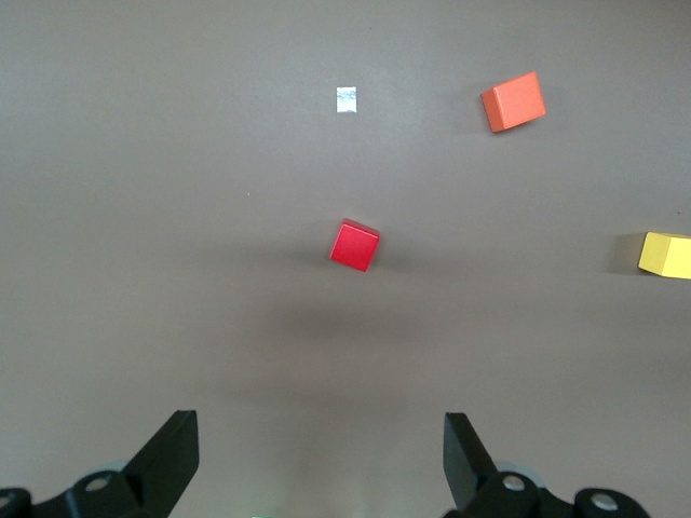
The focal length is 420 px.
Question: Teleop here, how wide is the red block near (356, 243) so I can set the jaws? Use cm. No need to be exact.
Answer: 5 cm.

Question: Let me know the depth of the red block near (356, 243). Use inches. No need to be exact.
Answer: 20 in.

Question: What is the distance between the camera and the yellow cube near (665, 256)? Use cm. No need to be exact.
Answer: 51 cm.

